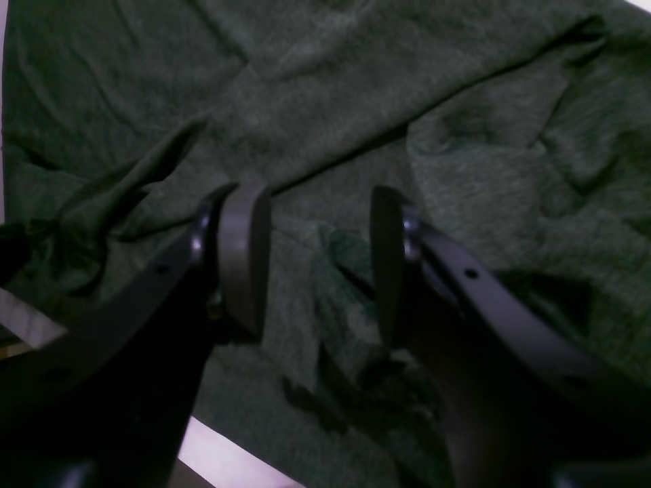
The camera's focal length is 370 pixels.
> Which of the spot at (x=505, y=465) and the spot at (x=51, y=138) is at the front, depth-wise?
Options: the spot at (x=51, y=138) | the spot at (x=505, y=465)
the spot at (x=505, y=465)
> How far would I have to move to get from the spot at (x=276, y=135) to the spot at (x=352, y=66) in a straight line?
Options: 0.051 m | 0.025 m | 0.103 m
0.051 m
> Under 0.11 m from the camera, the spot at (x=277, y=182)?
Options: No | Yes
No
